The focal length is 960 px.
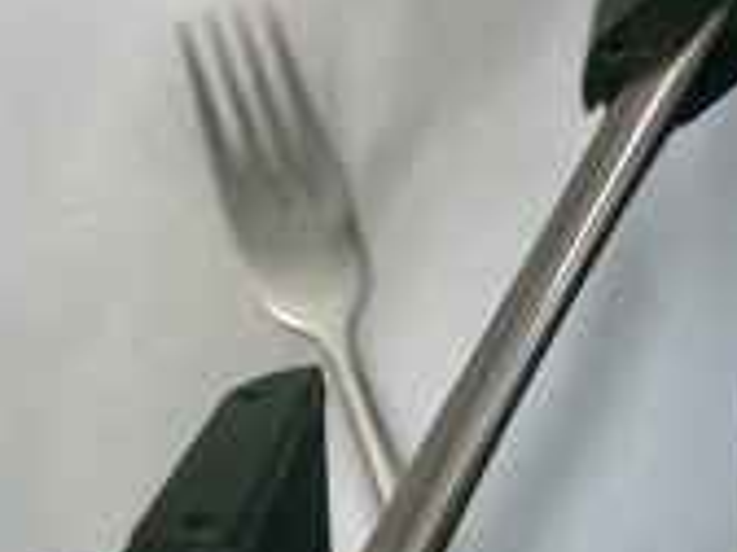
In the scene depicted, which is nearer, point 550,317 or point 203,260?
point 550,317

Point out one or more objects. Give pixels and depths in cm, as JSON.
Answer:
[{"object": "steel fork", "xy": [291, 216], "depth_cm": 19.8}, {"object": "slim steel utensil handle", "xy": [480, 422], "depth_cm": 11.7}]

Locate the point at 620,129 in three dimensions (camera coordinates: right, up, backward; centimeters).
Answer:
(3.7, 2.1, -13.8)

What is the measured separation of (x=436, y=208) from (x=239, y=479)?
0.127 metres

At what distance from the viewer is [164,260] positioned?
19.8 cm

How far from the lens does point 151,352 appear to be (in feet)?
0.634

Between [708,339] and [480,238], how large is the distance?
5.3cm

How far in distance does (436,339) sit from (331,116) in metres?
0.052

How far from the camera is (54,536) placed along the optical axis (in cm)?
18.4

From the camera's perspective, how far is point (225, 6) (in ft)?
0.693

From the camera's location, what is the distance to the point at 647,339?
19.6 cm

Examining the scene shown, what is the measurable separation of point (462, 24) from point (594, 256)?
9.4 centimetres

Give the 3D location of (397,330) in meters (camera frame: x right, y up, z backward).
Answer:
(0.006, -0.011, -0.195)

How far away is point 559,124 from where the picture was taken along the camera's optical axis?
0.207 meters

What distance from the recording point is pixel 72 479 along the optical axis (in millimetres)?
187

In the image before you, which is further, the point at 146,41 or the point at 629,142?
the point at 146,41

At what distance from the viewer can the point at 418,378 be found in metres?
0.193
